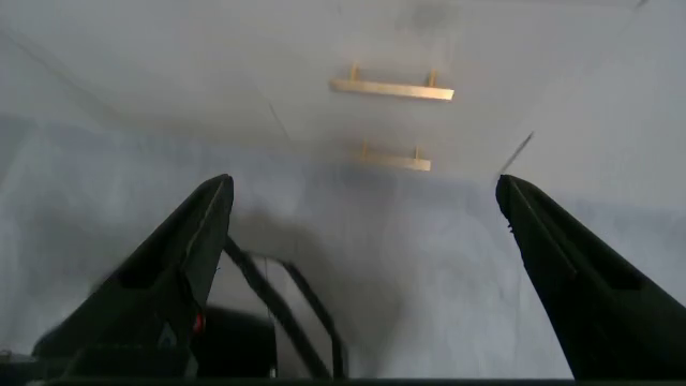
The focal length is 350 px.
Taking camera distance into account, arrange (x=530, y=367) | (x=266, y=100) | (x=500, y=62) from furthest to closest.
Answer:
(x=530, y=367) > (x=266, y=100) > (x=500, y=62)

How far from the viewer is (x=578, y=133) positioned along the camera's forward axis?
0.43 meters

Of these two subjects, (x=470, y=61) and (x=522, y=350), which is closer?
(x=470, y=61)

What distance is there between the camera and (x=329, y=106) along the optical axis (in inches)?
19.06

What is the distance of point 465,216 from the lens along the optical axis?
0.77m

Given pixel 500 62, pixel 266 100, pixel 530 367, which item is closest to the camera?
pixel 500 62

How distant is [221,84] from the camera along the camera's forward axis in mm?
492

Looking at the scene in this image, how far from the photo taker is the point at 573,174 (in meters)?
0.53

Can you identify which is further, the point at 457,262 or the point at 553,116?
the point at 457,262

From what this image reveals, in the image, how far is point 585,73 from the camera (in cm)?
33.6

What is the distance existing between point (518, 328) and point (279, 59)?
0.69m

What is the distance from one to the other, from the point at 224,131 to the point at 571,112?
54.1 centimetres

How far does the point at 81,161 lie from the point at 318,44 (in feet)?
2.98

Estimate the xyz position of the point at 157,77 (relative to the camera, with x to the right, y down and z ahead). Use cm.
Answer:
(-27.2, -17.1, 51.4)

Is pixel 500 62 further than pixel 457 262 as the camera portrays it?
No

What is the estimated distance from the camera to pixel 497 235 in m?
0.75

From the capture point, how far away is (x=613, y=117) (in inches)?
15.23

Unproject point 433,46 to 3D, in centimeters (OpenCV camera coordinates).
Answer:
(9.0, -14.4, 34.2)

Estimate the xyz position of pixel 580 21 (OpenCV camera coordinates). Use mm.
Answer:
(197, -141, 286)

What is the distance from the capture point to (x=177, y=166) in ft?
2.97

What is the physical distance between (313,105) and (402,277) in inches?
17.31

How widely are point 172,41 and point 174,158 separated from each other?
55.0 cm

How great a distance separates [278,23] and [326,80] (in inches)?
3.74
